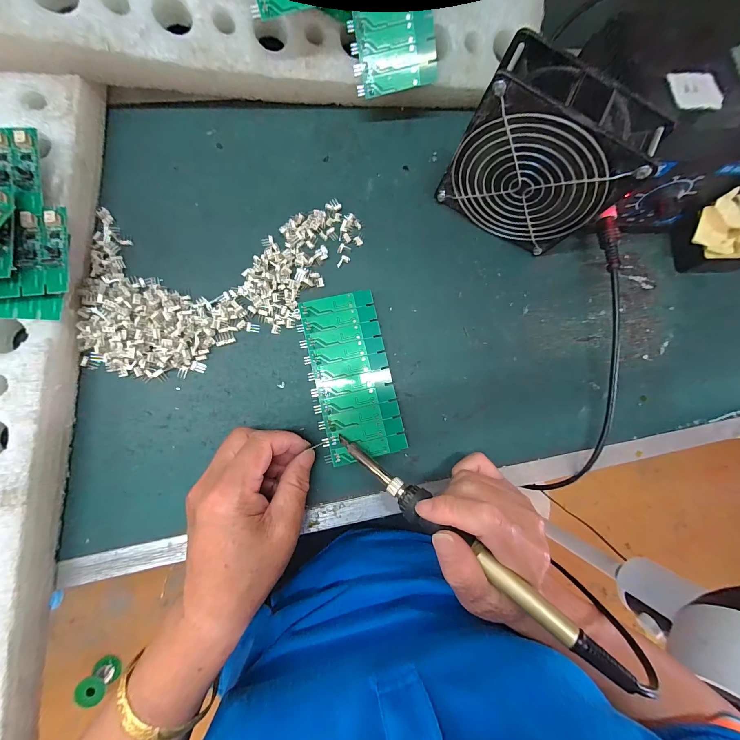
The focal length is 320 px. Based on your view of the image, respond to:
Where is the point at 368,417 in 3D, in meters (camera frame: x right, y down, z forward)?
(-0.002, 0.040, 0.269)

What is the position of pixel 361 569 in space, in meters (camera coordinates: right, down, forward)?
(-0.008, 0.202, 0.325)

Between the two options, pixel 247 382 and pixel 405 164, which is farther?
pixel 405 164

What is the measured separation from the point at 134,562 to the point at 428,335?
0.294 m

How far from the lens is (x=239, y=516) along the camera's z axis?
0.192 metres

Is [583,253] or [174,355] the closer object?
[174,355]

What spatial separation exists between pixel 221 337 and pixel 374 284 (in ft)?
0.457

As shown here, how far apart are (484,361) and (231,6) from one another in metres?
0.347

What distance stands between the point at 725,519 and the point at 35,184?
6.657 feet

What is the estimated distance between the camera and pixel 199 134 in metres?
0.285

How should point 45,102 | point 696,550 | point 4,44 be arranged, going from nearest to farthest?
point 4,44 → point 45,102 → point 696,550

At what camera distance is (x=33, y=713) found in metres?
0.215

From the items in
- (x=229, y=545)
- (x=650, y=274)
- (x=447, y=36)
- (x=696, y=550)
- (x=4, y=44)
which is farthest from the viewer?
(x=696, y=550)

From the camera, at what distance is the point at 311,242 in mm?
284

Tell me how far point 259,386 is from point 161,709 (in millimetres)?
199

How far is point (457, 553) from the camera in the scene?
185 millimetres

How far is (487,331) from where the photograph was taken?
30.0 cm

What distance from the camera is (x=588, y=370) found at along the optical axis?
1.017 feet

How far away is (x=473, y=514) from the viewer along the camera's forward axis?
0.612 ft

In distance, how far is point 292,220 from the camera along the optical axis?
0.279m

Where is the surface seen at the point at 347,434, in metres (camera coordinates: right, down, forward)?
(-0.018, 0.054, 0.267)

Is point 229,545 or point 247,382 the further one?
point 247,382

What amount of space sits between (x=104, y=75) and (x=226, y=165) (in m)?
0.091
